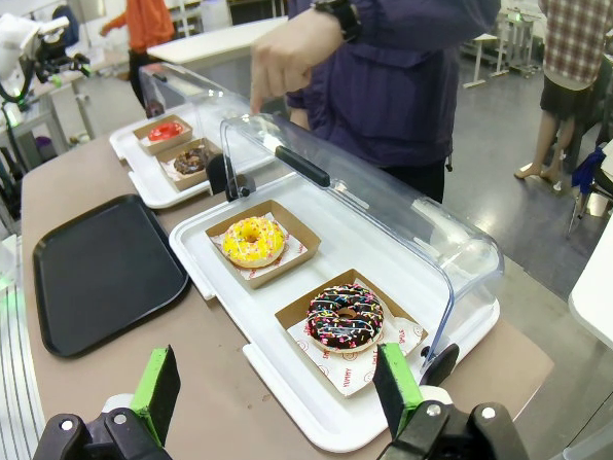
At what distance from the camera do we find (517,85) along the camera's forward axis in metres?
3.53

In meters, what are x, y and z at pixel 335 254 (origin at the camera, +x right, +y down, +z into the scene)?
(0.045, 0.038, 0.565)

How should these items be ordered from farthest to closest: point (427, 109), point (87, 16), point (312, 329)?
point (87, 16) → point (427, 109) → point (312, 329)

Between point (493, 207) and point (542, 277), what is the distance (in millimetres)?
551

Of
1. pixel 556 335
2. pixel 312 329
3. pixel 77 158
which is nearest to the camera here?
pixel 312 329

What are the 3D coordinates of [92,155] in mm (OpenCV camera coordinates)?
(-596, -209, 903)

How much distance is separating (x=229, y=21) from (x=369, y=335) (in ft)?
14.10

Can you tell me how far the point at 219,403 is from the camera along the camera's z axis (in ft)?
1.29

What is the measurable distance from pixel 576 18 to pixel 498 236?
124.1 cm

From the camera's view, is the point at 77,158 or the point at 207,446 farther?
the point at 77,158

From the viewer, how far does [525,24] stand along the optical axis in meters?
3.34

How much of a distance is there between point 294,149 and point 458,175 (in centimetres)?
201.2

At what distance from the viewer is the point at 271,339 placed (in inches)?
17.90

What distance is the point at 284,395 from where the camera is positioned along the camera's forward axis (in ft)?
1.23

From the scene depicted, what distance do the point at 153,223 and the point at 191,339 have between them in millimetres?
277

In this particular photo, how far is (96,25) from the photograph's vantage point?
11.457ft

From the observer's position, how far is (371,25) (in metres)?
0.39

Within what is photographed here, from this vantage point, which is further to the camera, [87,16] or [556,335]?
[87,16]

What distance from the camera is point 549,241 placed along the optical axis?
5.525 feet

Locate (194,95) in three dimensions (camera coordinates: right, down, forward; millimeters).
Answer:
(-200, -244, 620)

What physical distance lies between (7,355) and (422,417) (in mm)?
844

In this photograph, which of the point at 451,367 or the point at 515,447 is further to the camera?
the point at 451,367

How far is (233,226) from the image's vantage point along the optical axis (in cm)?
56.4
